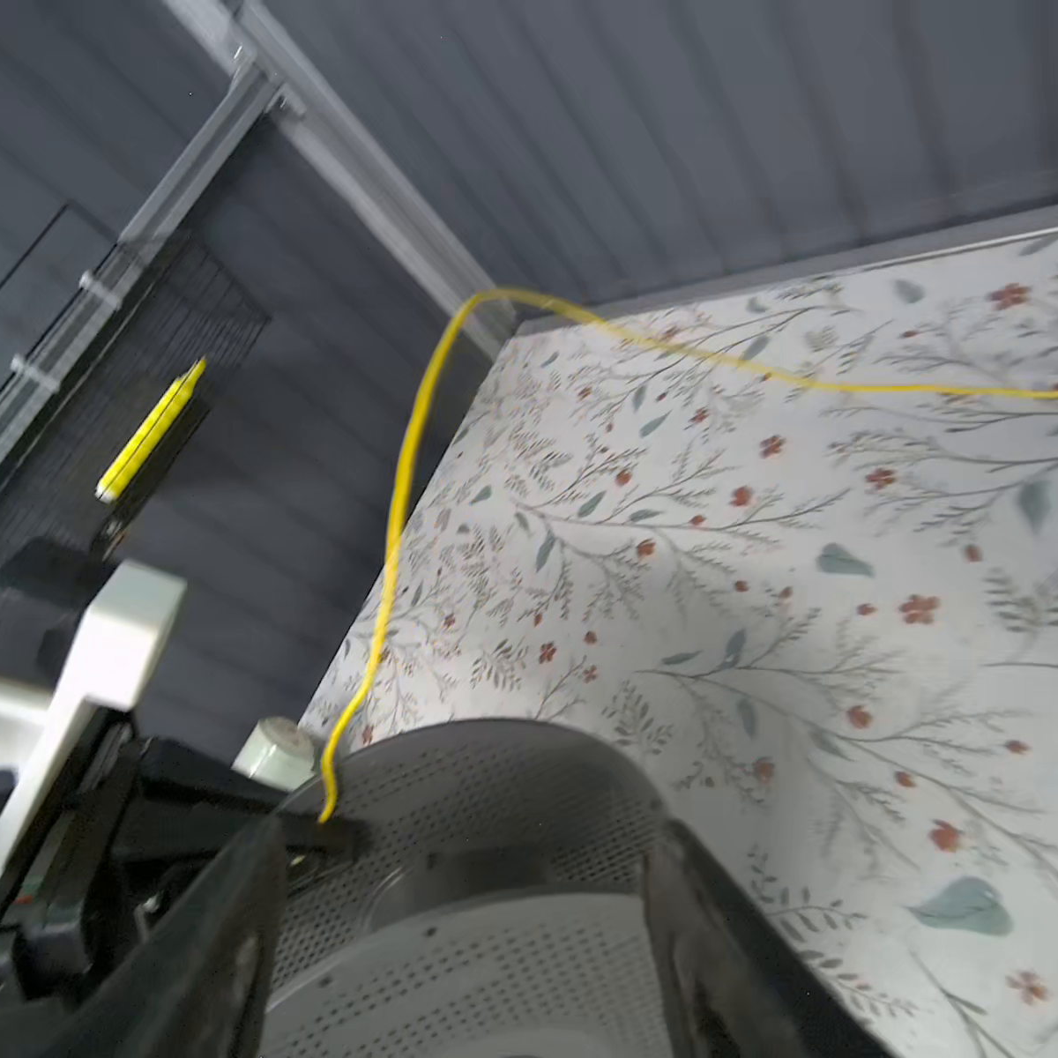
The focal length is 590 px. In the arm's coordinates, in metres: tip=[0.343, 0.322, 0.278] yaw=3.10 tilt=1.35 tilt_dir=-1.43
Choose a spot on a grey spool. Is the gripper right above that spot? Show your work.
Grey spool: at (471, 945)
Spot straight below the gripper: (899, 1048)
Error right in the image ≈ -0.049 m
Error up in the image ≈ 0.006 m
Image right, in the arm's axes = (cos(yaw), sin(yaw)) = (cos(3.10), sin(3.10)) = (-0.999, 0.042)
Image up, in the arm's axes = (-sin(yaw), cos(yaw)) = (-0.042, -0.999)
Move = error right · image right + error up · image up = -0.049 · (-0.999, 0.042) + 0.006 · (-0.042, -0.999) = (0.049, -0.008) m
Goal = tip + move = (0.343, 0.322) + (0.049, -0.008) = (0.392, 0.314) m
Length of the move = √(0.049² + (-0.008)²) = 0.050 m
Lined up (within 0.02 m)? 0.050 ≥ 0.02, so no
